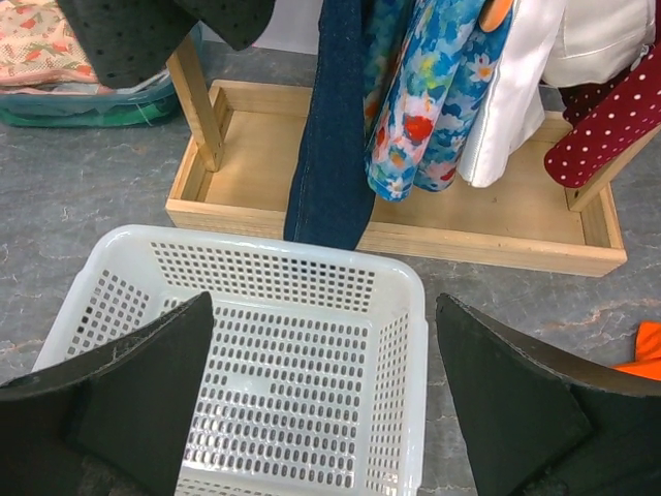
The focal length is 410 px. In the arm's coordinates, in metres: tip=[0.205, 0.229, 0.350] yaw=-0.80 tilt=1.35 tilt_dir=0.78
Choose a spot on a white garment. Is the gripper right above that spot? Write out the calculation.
White garment: pixel (501, 128)
Spot straight below the gripper: (335, 409)
Error right in the picture ≈ 0.117 m
Error up in the picture ≈ 0.145 m
Picture right, in the arm's axes = (cos(yaw), sin(yaw)) = (cos(-0.80), sin(-0.80)) = (0.697, -0.717)
Picture up, in the arm's axes = (-sin(yaw), cos(yaw)) = (0.717, 0.697)
Move = error right × picture right + error up × picture up = 0.117 × (0.697, -0.717) + 0.145 × (0.717, 0.697) = (0.186, 0.017) m
Goal = tip + move = (0.205, 0.229) + (0.186, 0.017) = (0.391, 0.246) m
Length of the move = √(0.186² + 0.017²) = 0.187 m
Lined up (within 0.02 m)? 0.187 ≥ 0.02, so no
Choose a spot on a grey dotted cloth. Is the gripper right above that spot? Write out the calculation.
Grey dotted cloth: pixel (127, 36)
Spot straight below the gripper: (335, 409)
Error right in the picture ≈ -0.158 m
Error up in the picture ≈ 0.248 m
Picture right, in the arm's axes = (cos(yaw), sin(yaw)) = (cos(-0.80), sin(-0.80)) = (0.697, -0.717)
Picture up, in the arm's axes = (-sin(yaw), cos(yaw)) = (0.717, 0.697)
Move = error right × picture right + error up × picture up = -0.158 × (0.697, -0.717) + 0.248 × (0.717, 0.697) = (0.068, 0.286) m
Goal = tip + move = (0.205, 0.229) + (0.068, 0.286) = (0.273, 0.515) m
Length of the move = √(0.068² + 0.286²) = 0.294 m
Lined up (within 0.02 m)? 0.294 ≥ 0.02, so no
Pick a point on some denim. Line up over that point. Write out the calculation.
Denim: pixel (332, 196)
Spot straight below the gripper: (335, 409)
Error right in the picture ≈ 0.002 m
Error up in the picture ≈ 0.138 m
Picture right, in the arm's axes = (cos(yaw), sin(yaw)) = (cos(-0.80), sin(-0.80)) = (0.697, -0.717)
Picture up, in the arm's axes = (-sin(yaw), cos(yaw)) = (0.717, 0.697)
Move = error right × picture right + error up × picture up = 0.002 × (0.697, -0.717) + 0.138 × (0.717, 0.697) = (0.100, 0.095) m
Goal = tip + move = (0.205, 0.229) + (0.100, 0.095) = (0.305, 0.324) m
Length of the move = √(0.100² + 0.095²) = 0.138 m
Already lined up (within 0.02 m)? 0.138 ≥ 0.02, so no
